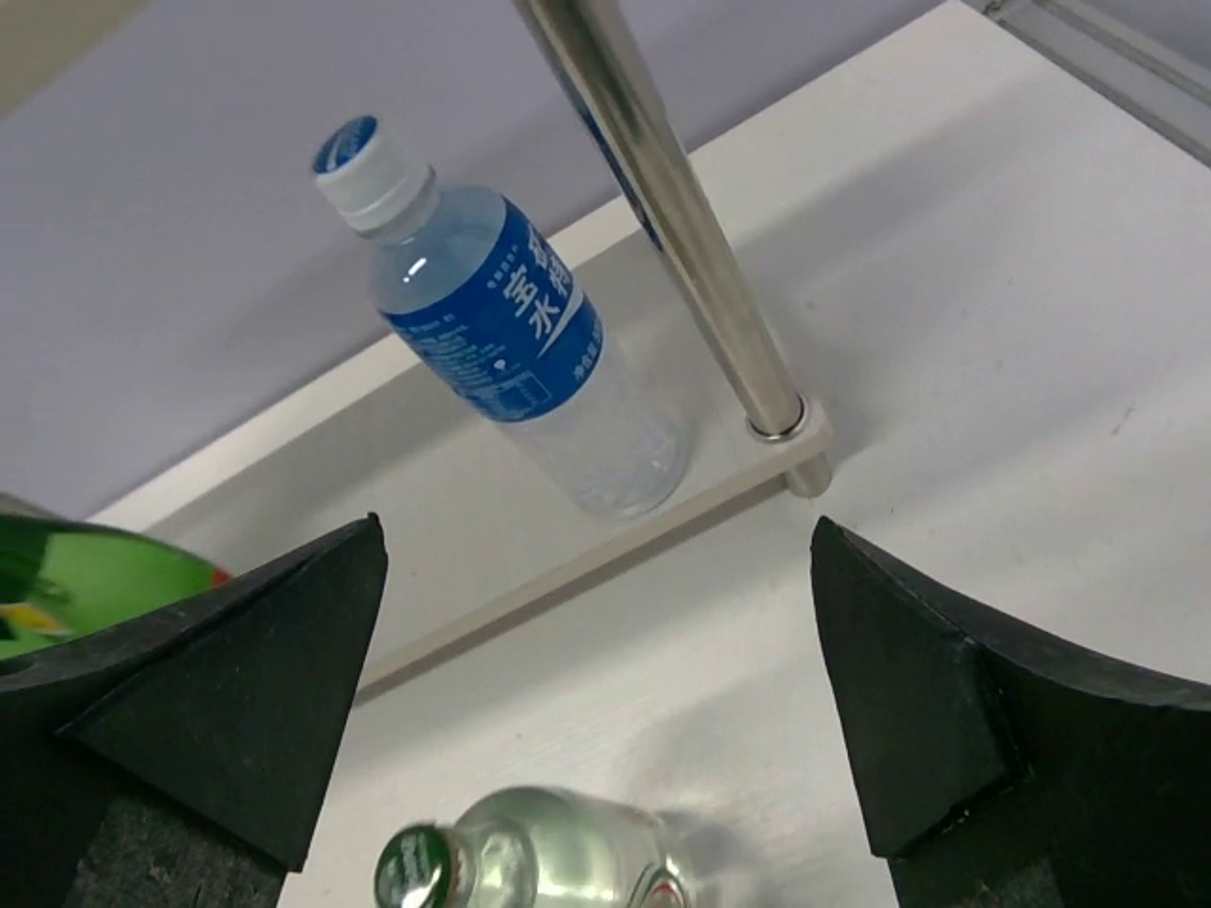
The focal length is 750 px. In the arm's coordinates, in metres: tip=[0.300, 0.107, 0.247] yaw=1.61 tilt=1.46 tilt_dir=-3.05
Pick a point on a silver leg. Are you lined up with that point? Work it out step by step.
Silver leg: pixel (591, 48)
Spot straight below the gripper: (858, 752)
Error right in the image: about 0.009 m (as if seen from straight overhead; perspective puts the point's pixel left of the landing spot)
Error up in the image: about 0.133 m
Image right, in the arm's axes = (cos(yaw), sin(yaw)) = (cos(1.61), sin(1.61)) = (-0.039, 0.999)
Image up, in the arm's axes = (-sin(yaw), cos(yaw)) = (-0.999, -0.039)
Move = error right * image right + error up * image up = 0.009 * (-0.039, 0.999) + 0.133 * (-0.999, -0.039) = (-0.133, 0.004) m
New position = tip + move = (0.300, 0.107) + (-0.133, 0.004) = (0.167, 0.111) m
Length of the move = sqrt((-0.133)^2 + 0.004^2) = 0.133 m
Lined up (within 0.02 m)? 0.133 >= 0.02, so no
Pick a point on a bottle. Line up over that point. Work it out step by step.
Bottle: pixel (468, 282)
Spot straight below the gripper: (858, 752)
Error right in the image: about -0.057 m
Error up in the image: about 0.109 m
Image right, in the arm's axes = (cos(yaw), sin(yaw)) = (cos(1.61), sin(1.61)) = (-0.039, 0.999)
Image up, in the arm's axes = (-sin(yaw), cos(yaw)) = (-0.999, -0.039)
Move = error right * image right + error up * image up = -0.057 * (-0.039, 0.999) + 0.109 * (-0.999, -0.039) = (-0.107, -0.061) m
New position = tip + move = (0.300, 0.107) + (-0.107, -0.061) = (0.193, 0.046) m
Length of the move = sqrt((-0.107)^2 + (-0.061)^2) = 0.123 m
Lined up to begin with (within 0.02 m)? 0.123 >= 0.02, so no
